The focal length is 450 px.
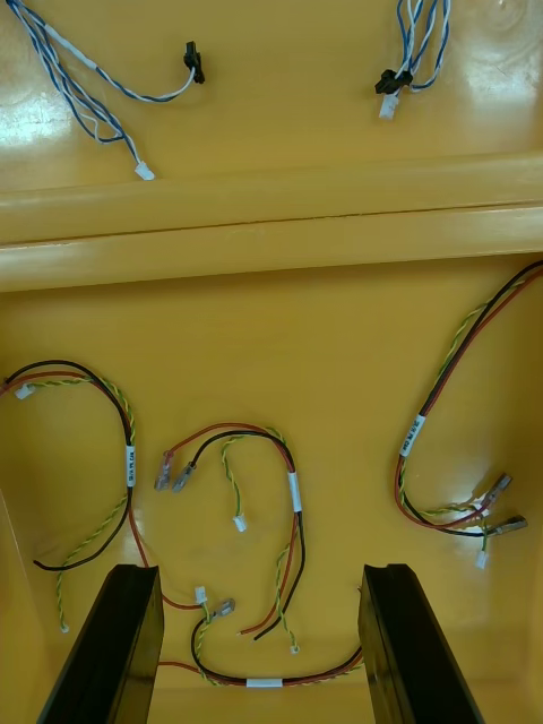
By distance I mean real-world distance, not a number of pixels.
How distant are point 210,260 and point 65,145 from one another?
10.5 cm

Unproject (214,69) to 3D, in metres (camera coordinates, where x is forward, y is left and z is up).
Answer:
(0.184, 0.020, 0.122)

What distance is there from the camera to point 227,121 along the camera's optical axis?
19.0cm

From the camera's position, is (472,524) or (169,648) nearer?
(472,524)

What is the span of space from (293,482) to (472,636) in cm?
16.0

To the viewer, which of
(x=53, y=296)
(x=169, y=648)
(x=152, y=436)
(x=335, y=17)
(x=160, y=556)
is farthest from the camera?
(x=169, y=648)

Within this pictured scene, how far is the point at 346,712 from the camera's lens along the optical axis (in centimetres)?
27.8

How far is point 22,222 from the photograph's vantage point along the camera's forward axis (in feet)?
0.471

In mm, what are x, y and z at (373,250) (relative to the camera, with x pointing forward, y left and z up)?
(143, -36, 36)

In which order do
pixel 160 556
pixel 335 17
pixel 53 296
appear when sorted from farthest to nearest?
pixel 160 556 → pixel 53 296 → pixel 335 17

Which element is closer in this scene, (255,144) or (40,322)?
(255,144)

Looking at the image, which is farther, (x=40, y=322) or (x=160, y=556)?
(x=160, y=556)

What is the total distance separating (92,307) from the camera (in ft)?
0.712

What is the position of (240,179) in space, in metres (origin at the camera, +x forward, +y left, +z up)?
(0.139, 0.007, 0.057)

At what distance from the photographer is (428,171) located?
139 millimetres

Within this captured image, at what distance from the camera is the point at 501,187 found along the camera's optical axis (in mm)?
140

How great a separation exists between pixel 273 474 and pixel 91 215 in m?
0.160

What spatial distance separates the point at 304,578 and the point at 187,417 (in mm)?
123

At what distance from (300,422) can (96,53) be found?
0.189 meters

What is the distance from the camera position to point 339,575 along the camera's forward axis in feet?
0.865

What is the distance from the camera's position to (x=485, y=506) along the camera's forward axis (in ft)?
0.809

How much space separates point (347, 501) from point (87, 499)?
146 millimetres

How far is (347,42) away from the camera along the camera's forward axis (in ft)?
0.592
